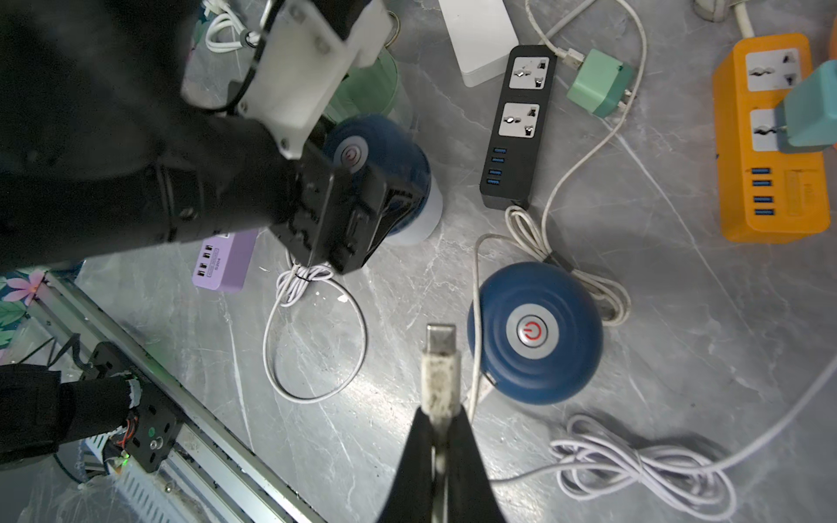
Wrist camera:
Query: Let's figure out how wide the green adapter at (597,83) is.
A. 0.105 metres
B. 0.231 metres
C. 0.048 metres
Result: C
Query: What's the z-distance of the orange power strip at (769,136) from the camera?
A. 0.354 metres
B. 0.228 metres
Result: B
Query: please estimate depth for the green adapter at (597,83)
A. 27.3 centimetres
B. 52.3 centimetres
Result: A
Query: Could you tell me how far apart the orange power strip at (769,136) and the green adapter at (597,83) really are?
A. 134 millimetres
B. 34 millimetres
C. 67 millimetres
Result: A
